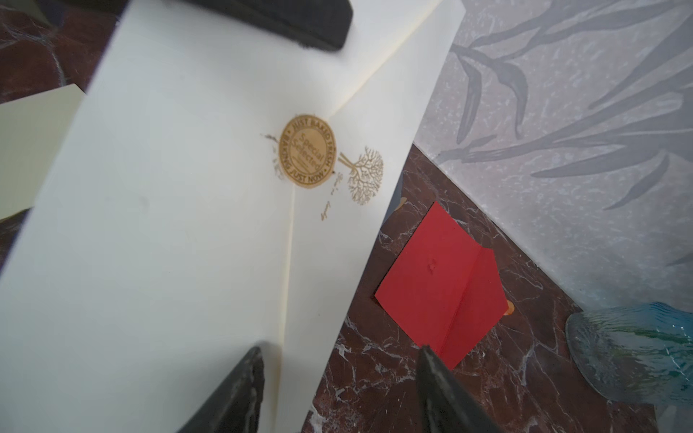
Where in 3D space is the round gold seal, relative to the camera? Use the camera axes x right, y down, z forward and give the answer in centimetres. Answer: (-1.3, -2.8, 9.6)
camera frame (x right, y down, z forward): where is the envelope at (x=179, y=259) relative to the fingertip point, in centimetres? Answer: (-5.2, -3.8, -1.7)
